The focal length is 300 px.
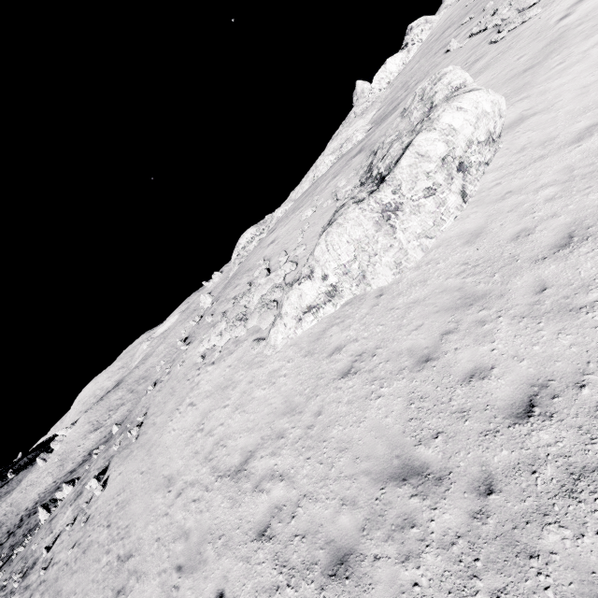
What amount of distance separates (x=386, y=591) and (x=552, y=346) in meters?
4.82

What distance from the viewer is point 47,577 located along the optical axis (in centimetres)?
1254

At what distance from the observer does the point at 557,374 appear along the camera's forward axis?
194 inches

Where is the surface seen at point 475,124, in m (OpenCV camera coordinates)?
(5.36, -5.30, 9.10)

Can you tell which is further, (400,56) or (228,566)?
(400,56)

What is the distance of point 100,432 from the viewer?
63.9m

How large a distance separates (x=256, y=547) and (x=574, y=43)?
1969 cm

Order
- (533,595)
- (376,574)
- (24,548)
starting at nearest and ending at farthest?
1. (533,595)
2. (376,574)
3. (24,548)

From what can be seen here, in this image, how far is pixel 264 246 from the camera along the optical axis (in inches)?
871

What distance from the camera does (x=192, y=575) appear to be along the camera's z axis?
710 centimetres

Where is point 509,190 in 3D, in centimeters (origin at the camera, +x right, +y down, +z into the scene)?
(627, -324, 889)

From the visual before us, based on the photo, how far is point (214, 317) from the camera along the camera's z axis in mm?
20016

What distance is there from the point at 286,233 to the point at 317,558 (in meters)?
17.0

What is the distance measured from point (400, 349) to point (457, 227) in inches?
180

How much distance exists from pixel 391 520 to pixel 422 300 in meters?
5.25

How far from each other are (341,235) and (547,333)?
21.1 ft

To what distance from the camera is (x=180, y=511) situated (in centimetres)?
911

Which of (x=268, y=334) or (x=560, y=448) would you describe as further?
(x=268, y=334)

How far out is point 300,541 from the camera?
232 inches

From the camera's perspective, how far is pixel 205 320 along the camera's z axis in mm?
21500

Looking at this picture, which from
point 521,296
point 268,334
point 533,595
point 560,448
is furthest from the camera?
point 268,334

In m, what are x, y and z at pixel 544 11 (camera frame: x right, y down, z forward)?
(11.79, -13.81, 14.38)
